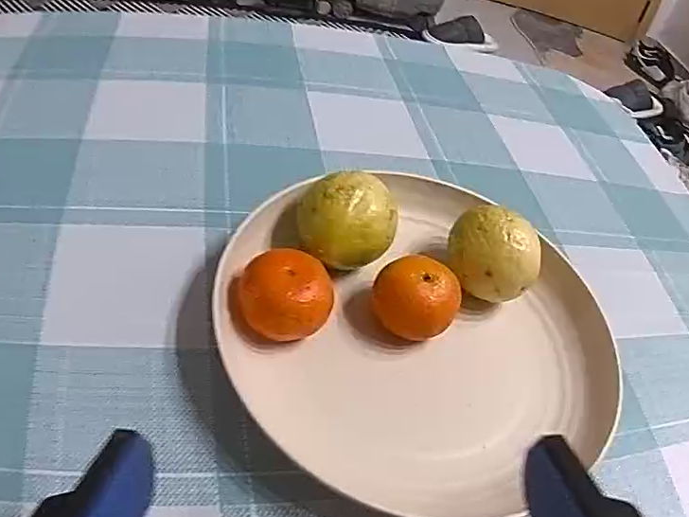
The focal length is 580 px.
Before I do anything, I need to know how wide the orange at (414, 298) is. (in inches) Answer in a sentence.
That'd be about 1.8 inches.
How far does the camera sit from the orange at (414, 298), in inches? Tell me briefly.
11.4 inches, roughly.
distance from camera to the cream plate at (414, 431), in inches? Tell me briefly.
10.9 inches from the camera.
